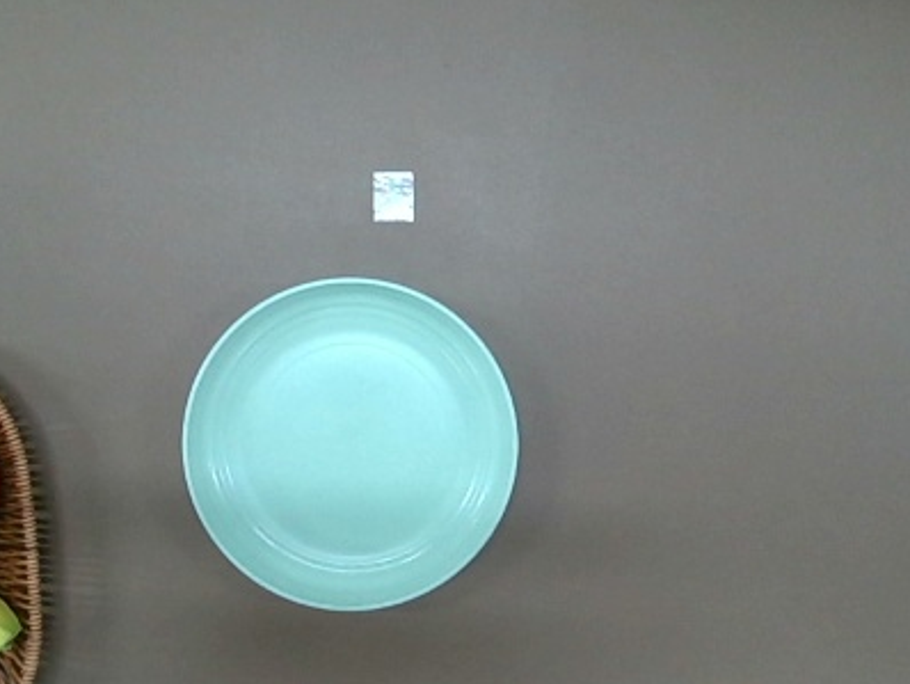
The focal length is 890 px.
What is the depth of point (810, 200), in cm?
53.5
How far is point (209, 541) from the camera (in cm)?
55.5
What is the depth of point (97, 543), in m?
0.56
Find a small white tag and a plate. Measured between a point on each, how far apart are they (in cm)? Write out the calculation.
Small white tag: pixel (392, 186), depth ≈ 53.6 cm
Plate: pixel (350, 415), depth ≈ 54.3 cm
Offset across the image ≈ 14.0 cm
Depth offset = 54.3 − 53.6 = 0.7 cm
Distance = √(offset across the image² + depth offset²) = √(14.0² + 0.7²) = 14.0 cm
